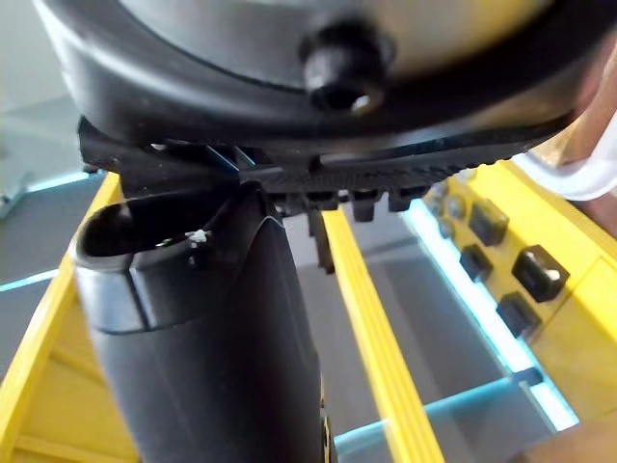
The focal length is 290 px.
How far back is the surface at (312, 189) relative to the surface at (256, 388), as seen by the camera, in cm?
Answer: 2.3cm.
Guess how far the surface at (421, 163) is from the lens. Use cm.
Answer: 7.3cm.
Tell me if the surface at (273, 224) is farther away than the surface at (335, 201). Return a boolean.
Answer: False
